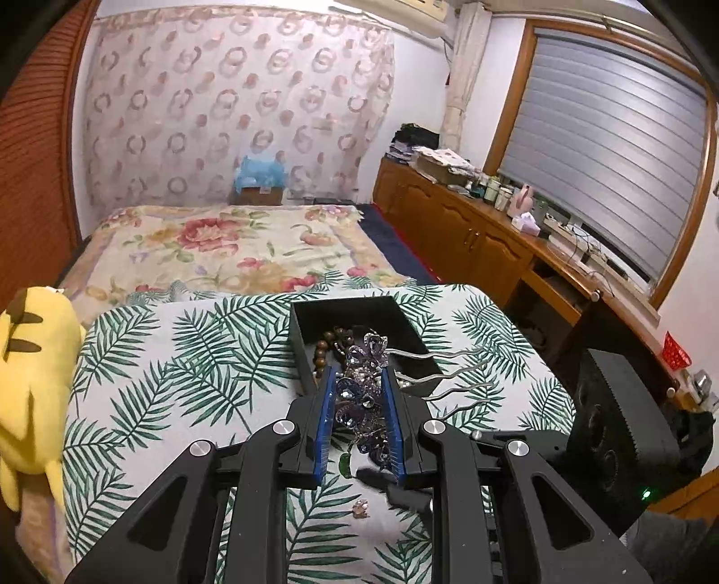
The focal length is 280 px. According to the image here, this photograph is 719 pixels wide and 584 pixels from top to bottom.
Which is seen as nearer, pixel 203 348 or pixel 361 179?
pixel 203 348

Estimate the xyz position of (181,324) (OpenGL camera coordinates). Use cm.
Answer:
(-22.2, -2.3, -29.4)

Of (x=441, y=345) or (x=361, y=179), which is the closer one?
(x=441, y=345)

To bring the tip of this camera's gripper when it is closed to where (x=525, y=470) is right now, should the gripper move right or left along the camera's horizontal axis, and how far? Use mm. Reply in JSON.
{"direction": "right", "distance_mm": 45}

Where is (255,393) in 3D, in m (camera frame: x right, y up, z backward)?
(-0.106, -0.090, -0.261)

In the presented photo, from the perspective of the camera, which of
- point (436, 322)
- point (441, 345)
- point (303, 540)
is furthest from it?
point (436, 322)

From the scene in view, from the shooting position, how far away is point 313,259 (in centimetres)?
101.2

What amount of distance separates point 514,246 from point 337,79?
5.454 feet

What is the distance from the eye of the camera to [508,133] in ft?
4.921

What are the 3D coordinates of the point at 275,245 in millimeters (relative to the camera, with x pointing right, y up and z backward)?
(-334, 240, -1047)

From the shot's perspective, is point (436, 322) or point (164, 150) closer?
point (436, 322)

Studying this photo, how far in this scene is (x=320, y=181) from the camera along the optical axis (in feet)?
6.601

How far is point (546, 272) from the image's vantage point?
1.178 m

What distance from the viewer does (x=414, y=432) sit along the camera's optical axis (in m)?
0.079

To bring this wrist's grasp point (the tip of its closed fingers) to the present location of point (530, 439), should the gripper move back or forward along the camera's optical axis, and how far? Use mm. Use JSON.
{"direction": "forward", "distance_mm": 21}

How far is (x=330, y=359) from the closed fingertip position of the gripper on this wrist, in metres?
0.192

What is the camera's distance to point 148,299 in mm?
628

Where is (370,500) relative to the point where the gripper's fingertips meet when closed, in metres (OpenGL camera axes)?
(0.011, -0.139, -0.072)

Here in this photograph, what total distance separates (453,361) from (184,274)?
833 millimetres

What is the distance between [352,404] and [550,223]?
1.818 m

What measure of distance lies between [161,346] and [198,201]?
1.894 meters

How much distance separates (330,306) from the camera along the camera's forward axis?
31.4 centimetres

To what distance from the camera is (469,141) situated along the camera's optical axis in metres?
1.775

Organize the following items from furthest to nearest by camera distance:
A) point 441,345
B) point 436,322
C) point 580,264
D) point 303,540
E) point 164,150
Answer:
point 164,150
point 580,264
point 436,322
point 441,345
point 303,540

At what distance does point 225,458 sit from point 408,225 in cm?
203.9

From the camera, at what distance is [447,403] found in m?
0.306

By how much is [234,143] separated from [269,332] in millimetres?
1869
